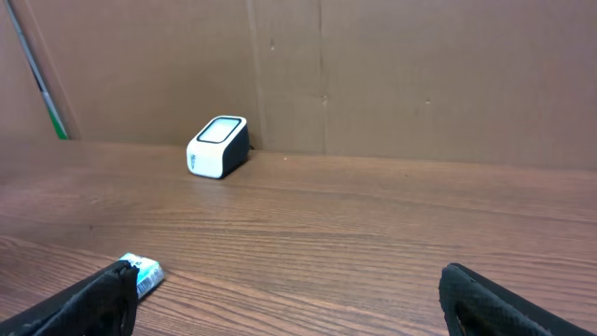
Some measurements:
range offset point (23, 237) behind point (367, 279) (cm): 11.9
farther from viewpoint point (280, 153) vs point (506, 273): point (280, 153)
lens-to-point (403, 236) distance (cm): 39.0
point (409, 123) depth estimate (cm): 57.6
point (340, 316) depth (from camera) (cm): 29.0
